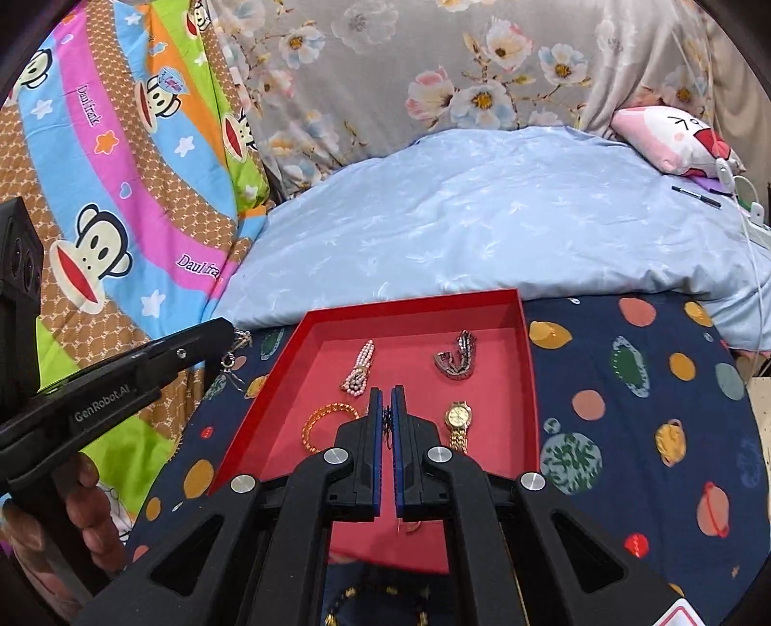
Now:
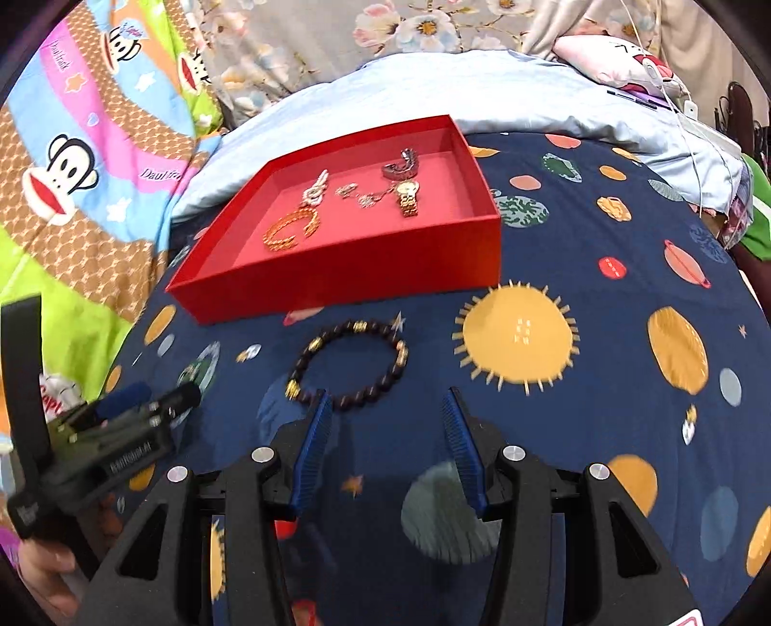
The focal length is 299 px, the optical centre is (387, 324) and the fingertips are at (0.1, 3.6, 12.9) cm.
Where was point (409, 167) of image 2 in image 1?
[465, 368]
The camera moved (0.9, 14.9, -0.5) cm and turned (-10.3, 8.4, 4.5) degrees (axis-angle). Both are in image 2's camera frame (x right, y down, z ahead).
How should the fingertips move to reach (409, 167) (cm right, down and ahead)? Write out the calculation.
Match in image 1: (465, 368)
Lens distortion: too large to triangulate
Estimated depth ≈ 28.0 cm
Right of the camera ≈ 2.3 cm
Down from the camera ≈ -16.3 cm
Offset = (right, down, depth) − fingertips = (2.3, -16.3, 28.0) − (0.1, 3.6, 12.9) = (2.2, -19.9, 15.1) cm
If I closed now, would that point be between the fingertips? no
